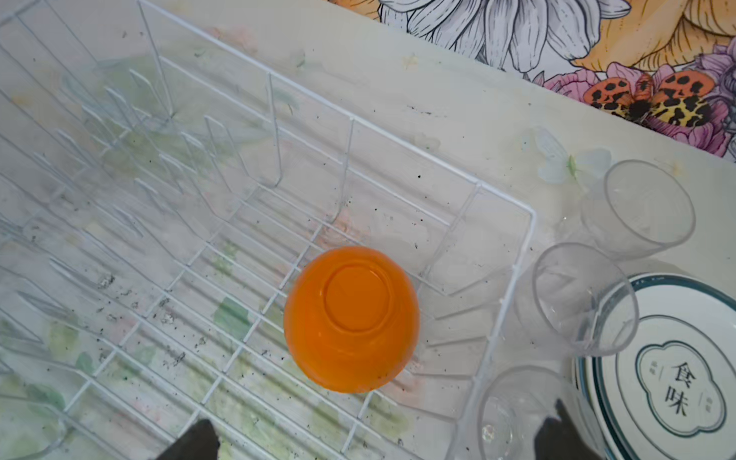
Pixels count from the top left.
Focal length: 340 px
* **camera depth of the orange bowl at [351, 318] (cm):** 24.1
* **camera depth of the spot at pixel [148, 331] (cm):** 29.8
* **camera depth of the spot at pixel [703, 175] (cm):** 43.4
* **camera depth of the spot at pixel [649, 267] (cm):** 36.7
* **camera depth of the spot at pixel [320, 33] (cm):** 48.9
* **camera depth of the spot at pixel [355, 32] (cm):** 49.7
